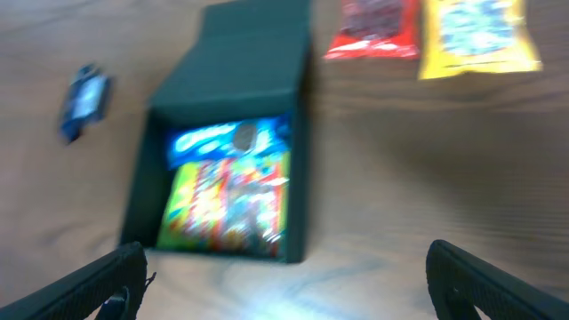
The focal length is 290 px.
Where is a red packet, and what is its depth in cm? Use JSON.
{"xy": [378, 31], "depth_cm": 37.4}
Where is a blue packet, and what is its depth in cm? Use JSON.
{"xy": [255, 137], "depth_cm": 34.3}
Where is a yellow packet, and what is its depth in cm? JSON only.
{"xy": [476, 36], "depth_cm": 33.7}
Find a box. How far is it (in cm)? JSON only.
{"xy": [234, 81], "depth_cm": 36.0}
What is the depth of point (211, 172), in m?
0.385
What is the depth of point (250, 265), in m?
0.351
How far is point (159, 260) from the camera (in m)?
0.386
